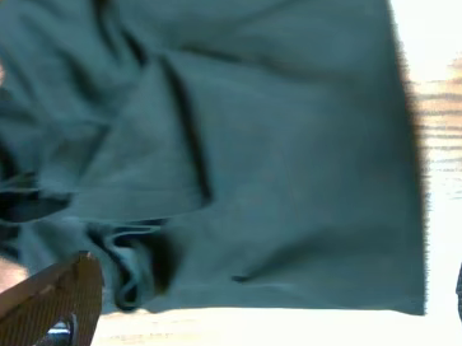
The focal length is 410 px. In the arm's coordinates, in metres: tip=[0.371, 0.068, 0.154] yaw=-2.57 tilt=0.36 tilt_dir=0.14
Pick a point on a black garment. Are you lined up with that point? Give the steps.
Black garment: at (194, 131)
Spot straight below the gripper: (369, 111)
Gap right in the image ≈ -0.117 m
Gap up in the image ≈ -0.025 m
Image right, in the arm's axes = (cos(yaw), sin(yaw)) = (cos(-2.57), sin(-2.57)) = (-0.841, -0.541)
Image up, in the arm's axes = (-sin(yaw), cos(yaw)) = (0.541, -0.841)
Move = gap right * image right + gap up * image up = -0.117 * (-0.841, -0.541) + (-0.025) * (0.541, -0.841) = (0.085, 0.084) m
Target = tip + move = (0.371, 0.068) + (0.085, 0.084) = (0.456, 0.152) m
Distance to move = sqrt(0.085^2 + 0.084^2) = 0.120 m
Lined up (within 0.02 m)? 0.120 >= 0.02, so no
